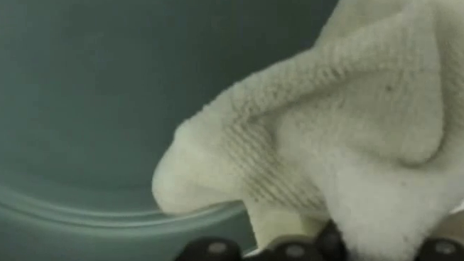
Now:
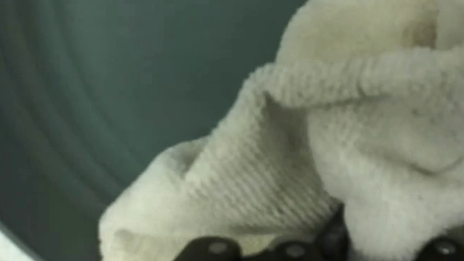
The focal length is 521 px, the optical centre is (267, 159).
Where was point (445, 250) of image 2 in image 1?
on the gripper
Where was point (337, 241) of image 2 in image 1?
on the gripper
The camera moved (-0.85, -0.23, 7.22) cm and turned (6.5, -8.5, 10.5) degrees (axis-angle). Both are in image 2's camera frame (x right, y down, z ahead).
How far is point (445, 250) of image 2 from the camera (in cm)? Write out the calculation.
In image 1: it moves with the camera, so can't triangulate
Estimated depth ≈ 12.7 cm
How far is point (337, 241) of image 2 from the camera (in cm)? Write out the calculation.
In image 1: it moves with the camera, so can't triangulate
Estimated depth ≈ 13.1 cm
